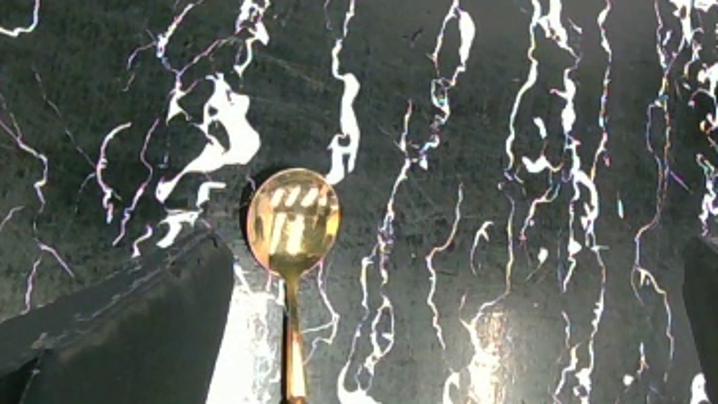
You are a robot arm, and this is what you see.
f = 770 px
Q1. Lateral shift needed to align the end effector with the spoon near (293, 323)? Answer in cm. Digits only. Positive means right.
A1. -7.6

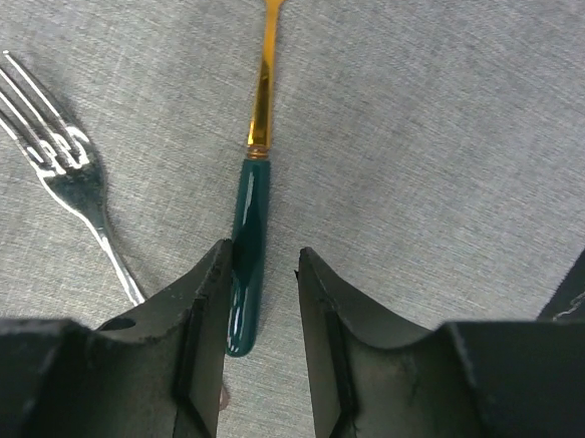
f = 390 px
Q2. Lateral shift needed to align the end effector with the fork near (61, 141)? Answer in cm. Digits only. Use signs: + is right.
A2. -7.3

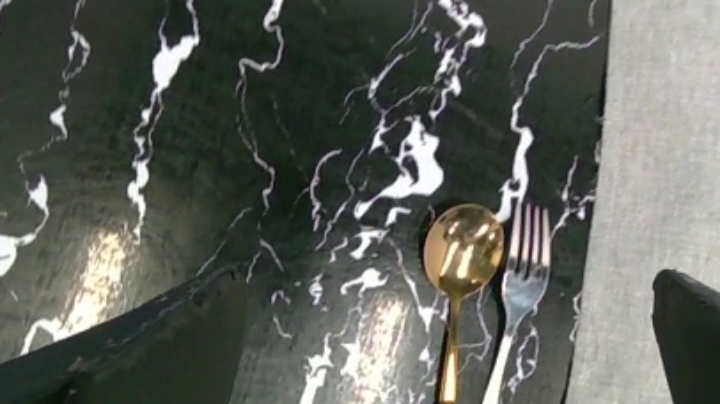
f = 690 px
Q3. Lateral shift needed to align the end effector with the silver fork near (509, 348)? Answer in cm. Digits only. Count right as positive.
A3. 2.5

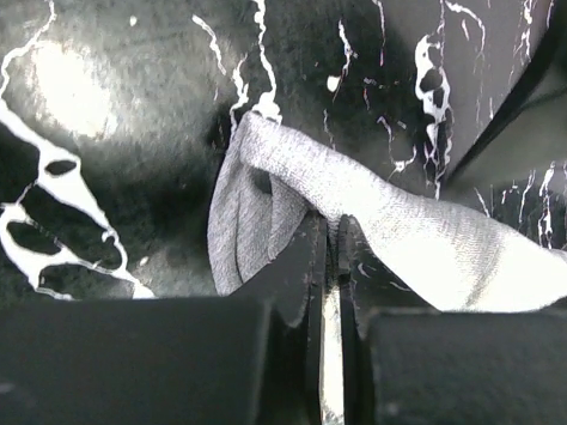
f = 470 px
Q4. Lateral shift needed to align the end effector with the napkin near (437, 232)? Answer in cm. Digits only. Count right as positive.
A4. 4.1

